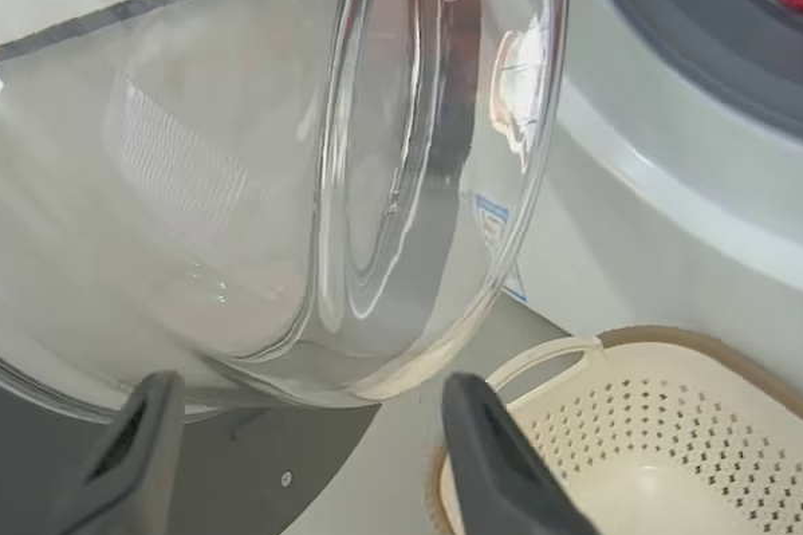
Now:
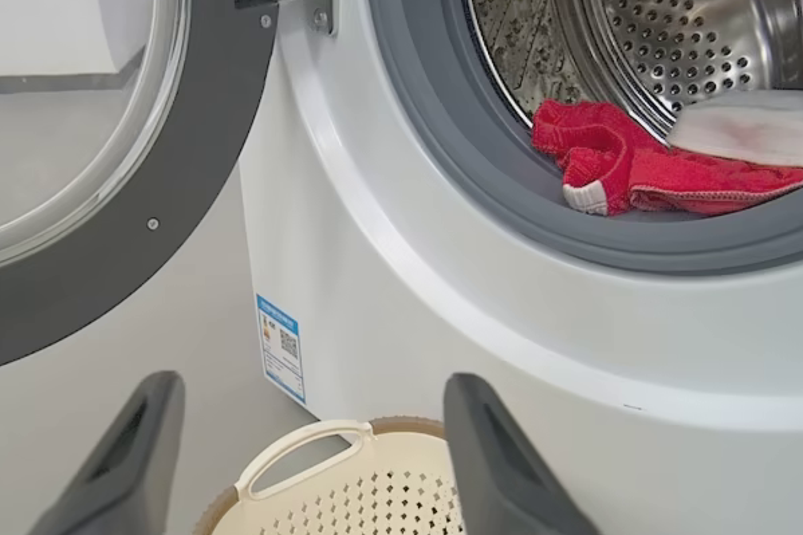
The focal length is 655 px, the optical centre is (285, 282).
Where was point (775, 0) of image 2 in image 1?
out of view
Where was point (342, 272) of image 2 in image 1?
[552, 177]
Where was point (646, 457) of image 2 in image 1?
out of view
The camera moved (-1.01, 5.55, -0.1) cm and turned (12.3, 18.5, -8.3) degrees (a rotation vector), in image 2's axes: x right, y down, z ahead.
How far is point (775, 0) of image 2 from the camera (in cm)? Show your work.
Match in image 1: out of view, so can't triangulate
Depth by eye ~ 52.8 cm
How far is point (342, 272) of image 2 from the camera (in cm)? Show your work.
Match in image 1: (552, 177)
Lens distortion: small
Without the rotation = (552, 177) rotated by (-12.3, -18.5, 8.3) degrees = (328, 343)
Disparity in y = 343 - 272 = 71 px
Pixels from centre = 343 - 282 = 61 px
Depth = (focal length * move down - pixels from centre * move ahead) / disparity = (655 * 5.55 - 61 * (-0.1)) / 71 = (3635.25 - (-6.1)) / 71 = 3641.35 / 71 = 51.3 cm
